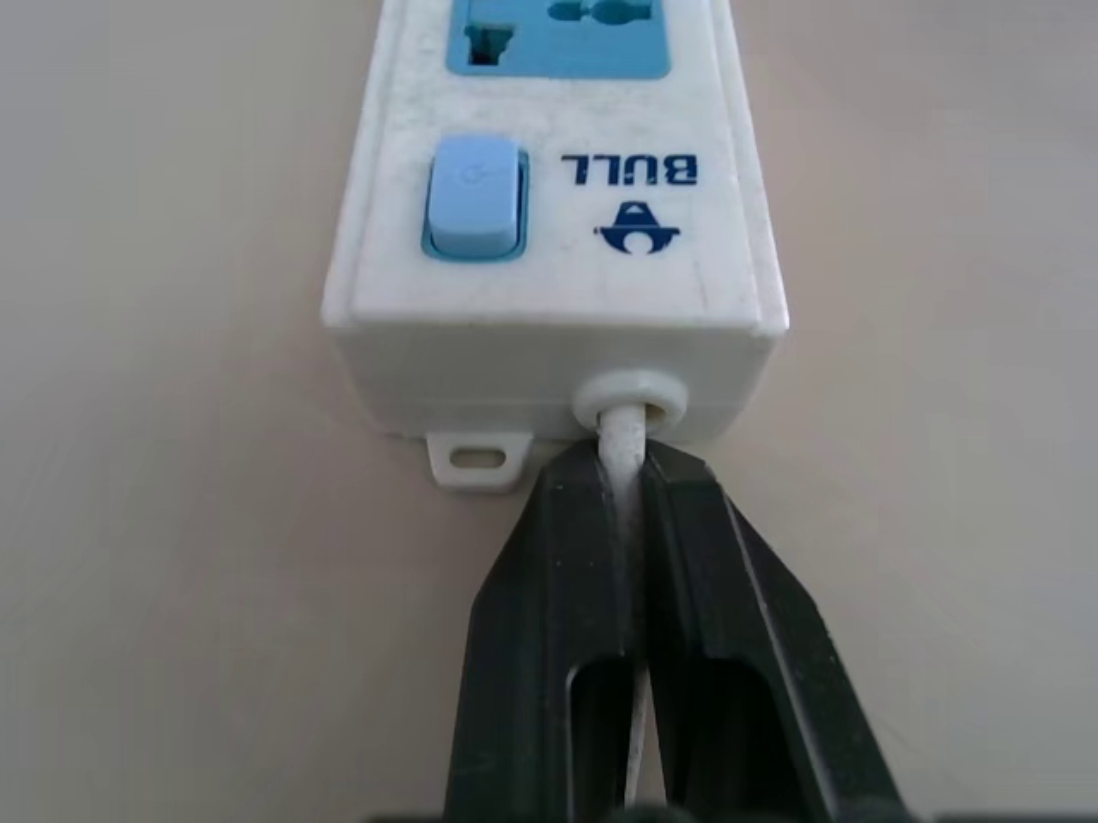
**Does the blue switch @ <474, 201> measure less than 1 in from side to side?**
yes

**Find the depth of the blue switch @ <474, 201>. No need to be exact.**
about 3 in

